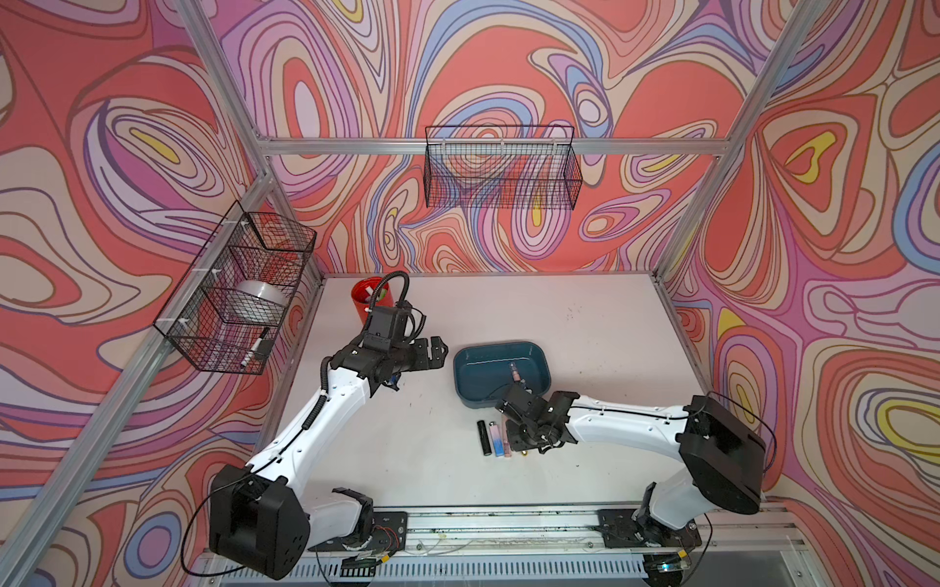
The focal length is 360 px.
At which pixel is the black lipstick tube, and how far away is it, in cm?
(485, 441), 85.8 cm
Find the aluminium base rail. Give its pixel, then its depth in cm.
(612, 537), 71.8 cm
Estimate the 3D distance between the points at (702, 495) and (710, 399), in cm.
12.9
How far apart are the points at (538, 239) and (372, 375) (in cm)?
79.1
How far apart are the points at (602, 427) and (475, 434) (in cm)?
41.5
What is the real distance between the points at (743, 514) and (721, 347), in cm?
63.2
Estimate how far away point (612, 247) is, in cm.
119.3
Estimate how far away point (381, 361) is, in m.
0.574
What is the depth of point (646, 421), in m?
0.506
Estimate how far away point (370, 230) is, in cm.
113.2
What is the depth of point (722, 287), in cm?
96.0
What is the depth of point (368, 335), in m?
0.623
